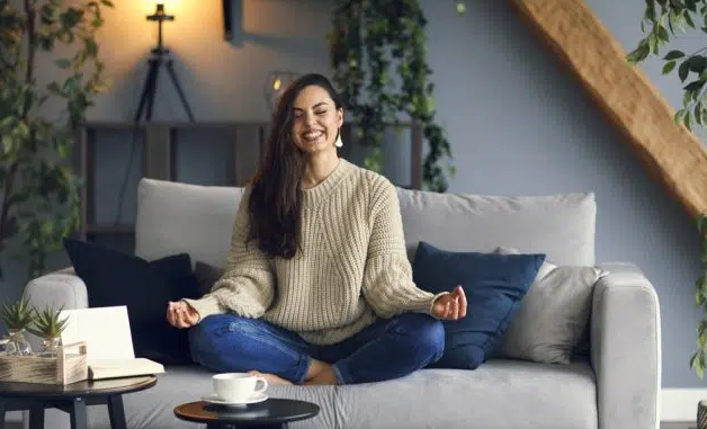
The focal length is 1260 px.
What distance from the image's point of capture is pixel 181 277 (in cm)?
367

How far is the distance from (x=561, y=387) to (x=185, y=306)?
1003 mm

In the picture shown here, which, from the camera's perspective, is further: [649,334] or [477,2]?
[477,2]

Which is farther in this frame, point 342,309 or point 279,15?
point 279,15

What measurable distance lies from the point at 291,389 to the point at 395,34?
70.8 inches

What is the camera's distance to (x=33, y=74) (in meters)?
5.01

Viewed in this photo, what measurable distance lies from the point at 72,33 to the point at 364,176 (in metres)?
1.67

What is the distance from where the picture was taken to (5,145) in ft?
15.1

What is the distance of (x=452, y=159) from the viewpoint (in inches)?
193

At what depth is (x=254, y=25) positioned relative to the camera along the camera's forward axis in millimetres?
4948

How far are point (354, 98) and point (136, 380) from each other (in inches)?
86.8

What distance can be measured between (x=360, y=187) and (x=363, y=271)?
0.86 feet

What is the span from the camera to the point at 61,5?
489cm

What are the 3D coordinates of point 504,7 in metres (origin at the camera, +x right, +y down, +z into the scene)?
(0.59, -0.80, 4.91)

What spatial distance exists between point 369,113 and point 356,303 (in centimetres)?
135

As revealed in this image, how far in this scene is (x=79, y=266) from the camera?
142 inches

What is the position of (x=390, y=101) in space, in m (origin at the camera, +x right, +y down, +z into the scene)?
(0.14, -0.42, 4.68)

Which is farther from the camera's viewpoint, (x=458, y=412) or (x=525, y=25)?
(x=525, y=25)

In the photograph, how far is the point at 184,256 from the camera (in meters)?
3.75

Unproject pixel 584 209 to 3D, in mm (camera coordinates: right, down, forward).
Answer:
(694, -14, 3797)

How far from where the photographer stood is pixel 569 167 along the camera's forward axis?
4.89 metres
